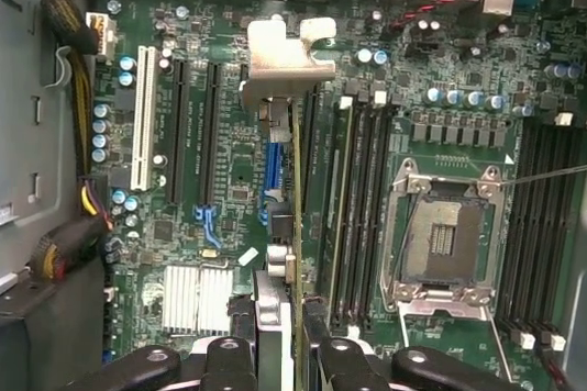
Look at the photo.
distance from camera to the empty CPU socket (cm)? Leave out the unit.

28.3

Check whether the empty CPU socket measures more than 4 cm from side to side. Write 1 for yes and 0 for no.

1

